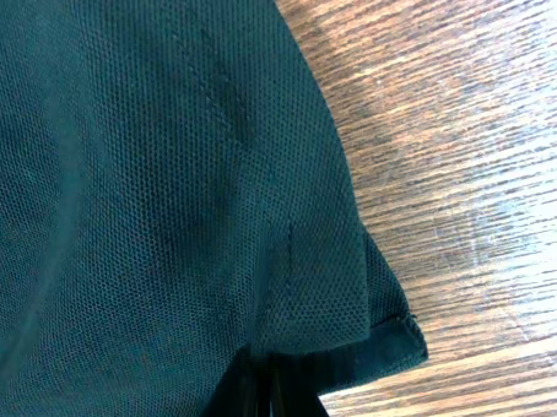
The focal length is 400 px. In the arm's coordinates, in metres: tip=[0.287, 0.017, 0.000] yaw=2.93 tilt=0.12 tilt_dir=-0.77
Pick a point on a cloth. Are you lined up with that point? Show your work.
Cloth: at (125, 237)
Where the gripper would land: (275, 332)
Gap right in the image ~ -0.036 m
Gap up in the image ~ 0.028 m
Image right, in the arm's axes = (cos(yaw), sin(yaw)) = (cos(2.93), sin(2.93)) = (-0.978, 0.210)
Image up, in the arm's axes = (-sin(yaw), cos(yaw)) = (-0.210, -0.978)
Move = gap right * image right + gap up * image up = -0.036 * (-0.978, 0.210) + 0.028 * (-0.210, -0.978) = (0.029, -0.035) m
Target = tip + move = (0.287, 0.017) + (0.029, -0.035) = (0.316, -0.018) m
Distance to move = sqrt(0.029**2 + (-0.035)**2) = 0.045 m
Lined up (within 0.02 m)? 0.045 >= 0.02, so no
